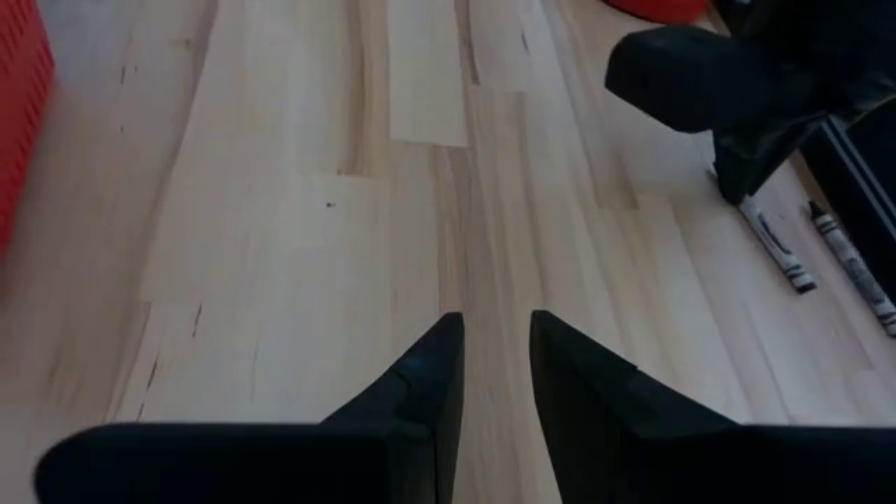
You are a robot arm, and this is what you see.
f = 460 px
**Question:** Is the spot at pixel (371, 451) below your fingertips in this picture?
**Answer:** Yes.

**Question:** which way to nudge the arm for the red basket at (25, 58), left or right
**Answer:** I'd say left.

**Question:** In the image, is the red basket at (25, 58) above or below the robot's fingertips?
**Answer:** In the image, the red basket at (25, 58) is above the robot's fingertips.

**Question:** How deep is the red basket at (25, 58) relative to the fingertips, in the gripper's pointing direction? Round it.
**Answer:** Roughly 0.09 m ahead of the tips.

